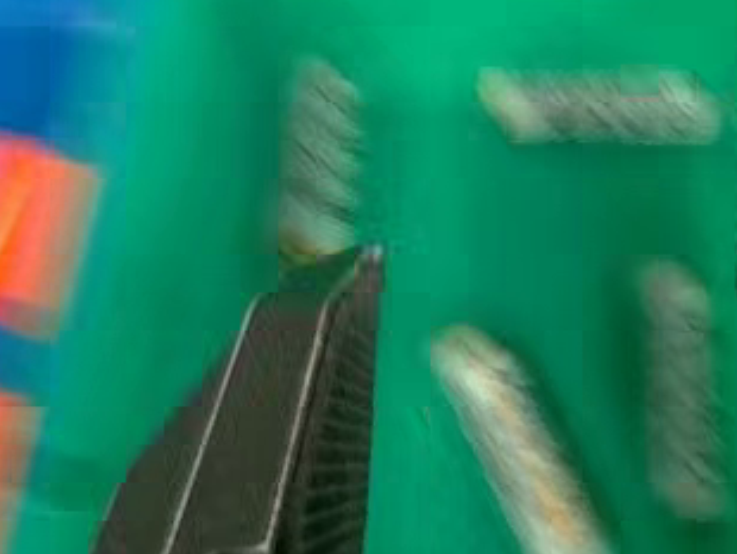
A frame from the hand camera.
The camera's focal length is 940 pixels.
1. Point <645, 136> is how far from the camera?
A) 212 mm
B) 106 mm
A) 212 mm
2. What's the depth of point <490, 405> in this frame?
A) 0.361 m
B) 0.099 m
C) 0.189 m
C) 0.189 m
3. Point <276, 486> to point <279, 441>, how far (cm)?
0.4 cm
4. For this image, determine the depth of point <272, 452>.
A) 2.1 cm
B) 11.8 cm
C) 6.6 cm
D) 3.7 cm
C) 6.6 cm
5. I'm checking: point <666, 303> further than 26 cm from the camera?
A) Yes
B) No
B) No
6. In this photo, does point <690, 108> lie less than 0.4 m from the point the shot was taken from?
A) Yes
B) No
A) Yes
